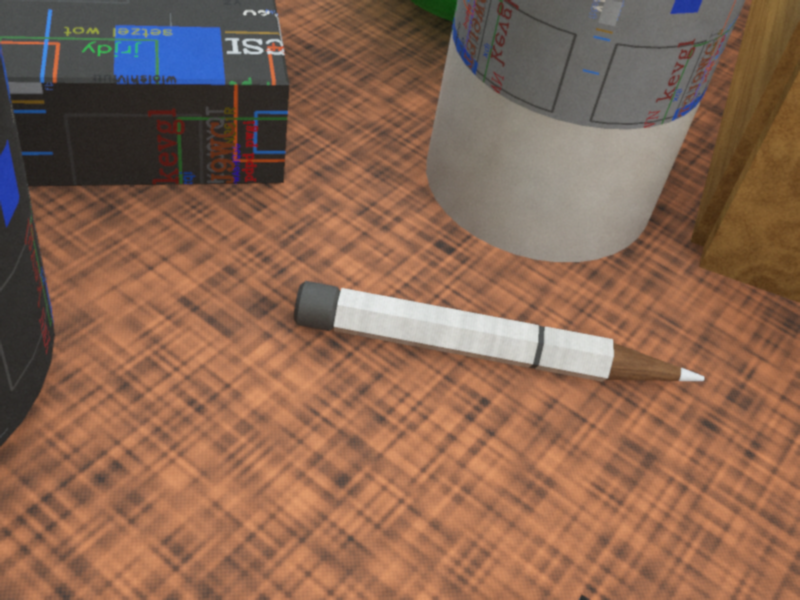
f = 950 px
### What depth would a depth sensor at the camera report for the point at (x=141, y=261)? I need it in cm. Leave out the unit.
21.2

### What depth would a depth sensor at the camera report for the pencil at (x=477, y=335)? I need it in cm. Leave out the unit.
20.0

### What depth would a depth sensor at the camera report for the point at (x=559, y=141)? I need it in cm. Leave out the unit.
20.5

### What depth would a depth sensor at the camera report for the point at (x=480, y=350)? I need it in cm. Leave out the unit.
20.0

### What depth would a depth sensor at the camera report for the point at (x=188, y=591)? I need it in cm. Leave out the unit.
16.2

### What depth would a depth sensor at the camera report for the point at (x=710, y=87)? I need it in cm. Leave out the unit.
29.4

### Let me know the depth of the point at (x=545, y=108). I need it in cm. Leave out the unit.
20.1

